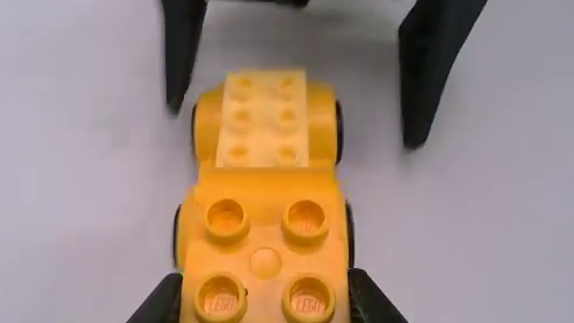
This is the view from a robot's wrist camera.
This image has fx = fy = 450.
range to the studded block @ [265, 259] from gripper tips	1.3 centimeters
